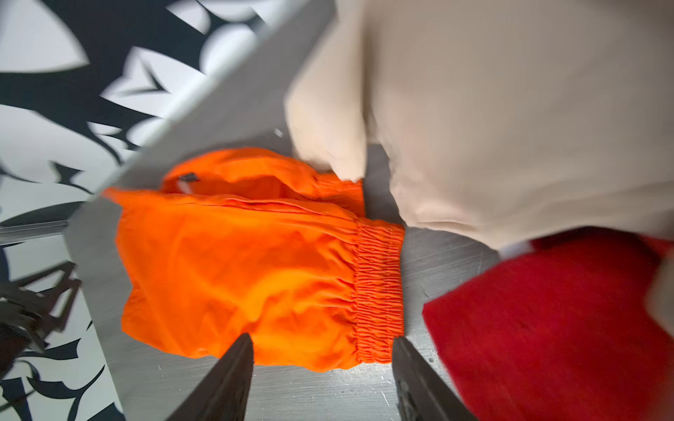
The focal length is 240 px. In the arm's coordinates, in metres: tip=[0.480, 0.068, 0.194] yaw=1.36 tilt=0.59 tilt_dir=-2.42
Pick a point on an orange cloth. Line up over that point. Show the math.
Orange cloth: at (260, 255)
Going straight down, the gripper lands at: (398, 244)
Gap right in the image ~ -0.169 m
Gap up in the image ~ -0.029 m
Image right, in the arm's axes = (cos(yaw), sin(yaw)) = (cos(1.36), sin(1.36)) = (0.209, 0.978)
Image up, in the arm's axes = (-sin(yaw), cos(yaw)) = (-0.978, 0.209)
Move = gap right * image right + gap up * image up = -0.169 * (0.209, 0.978) + (-0.029) * (-0.978, 0.209) = (-0.007, -0.171) m
Target = tip + move = (0.480, 0.068) + (-0.007, -0.171) = (0.473, -0.103) m
Length of the move = sqrt((-0.007)**2 + (-0.171)**2) = 0.171 m
Lined up before moving (within 0.02 m)? 0.171 >= 0.02, so no
